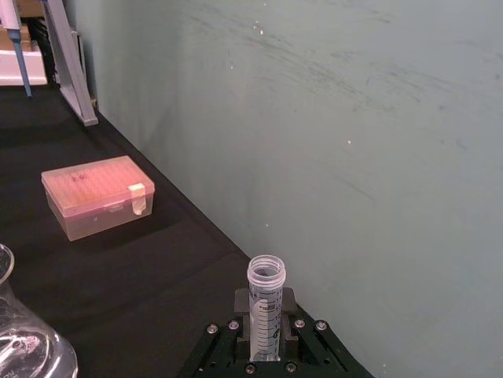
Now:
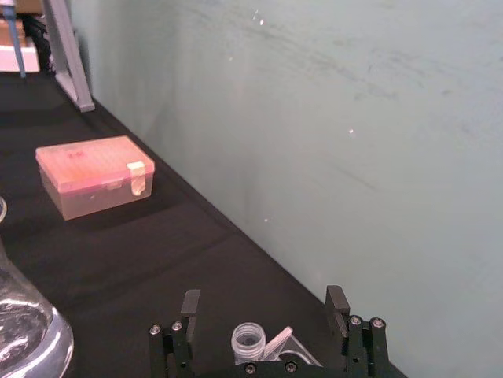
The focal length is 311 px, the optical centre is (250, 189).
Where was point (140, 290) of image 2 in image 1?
[140, 311]
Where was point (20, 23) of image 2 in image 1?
[25, 27]
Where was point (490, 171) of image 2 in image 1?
[484, 186]
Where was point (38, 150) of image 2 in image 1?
[43, 173]
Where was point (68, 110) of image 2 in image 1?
[73, 125]
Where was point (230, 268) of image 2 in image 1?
[227, 287]
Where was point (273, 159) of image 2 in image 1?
[274, 167]
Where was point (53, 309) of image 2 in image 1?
[55, 335]
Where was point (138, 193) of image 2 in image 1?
[139, 212]
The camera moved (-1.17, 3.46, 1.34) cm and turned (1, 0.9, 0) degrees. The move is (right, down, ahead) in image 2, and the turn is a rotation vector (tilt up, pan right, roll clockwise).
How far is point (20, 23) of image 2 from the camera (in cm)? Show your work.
In image 1: (25, 27)
Lens distortion: small
Without the rotation = (25, 27) rotated by (-1, -0.9, 0) degrees = (20, 32)
Disparity in y = 32 - 23 = 9 px, too small to triangulate
Depth ≈ 143.4 cm
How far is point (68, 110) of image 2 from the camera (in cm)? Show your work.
In image 1: (73, 125)
Lens distortion: small
Without the rotation = (73, 125) rotated by (-1, -0.9, 0) degrees = (67, 130)
Disparity in y = 130 - 110 = 20 px
Pixels from centre = 130 - 189 = -59 px
Depth = (focal length × move down - pixels from centre × move ahead) / disparity = (311 × 3.46 - (-59) × 1.34) / 20 = (1076.06 - (-79.06)) / 20 = 1155.12 / 20 = 57.8 cm
